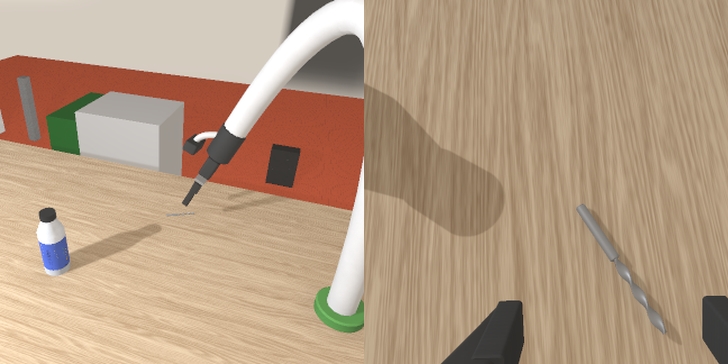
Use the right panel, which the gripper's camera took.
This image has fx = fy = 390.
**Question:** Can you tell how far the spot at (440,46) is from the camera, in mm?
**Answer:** Approximately 245 mm

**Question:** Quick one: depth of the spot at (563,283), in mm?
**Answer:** Approximately 186 mm

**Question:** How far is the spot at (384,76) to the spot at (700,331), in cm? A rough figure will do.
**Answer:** Approximately 23 cm

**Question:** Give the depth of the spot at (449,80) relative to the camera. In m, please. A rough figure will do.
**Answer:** Approximately 0.24 m

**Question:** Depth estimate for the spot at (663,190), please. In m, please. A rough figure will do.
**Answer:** Approximately 0.19 m

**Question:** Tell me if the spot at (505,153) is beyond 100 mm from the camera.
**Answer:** Yep

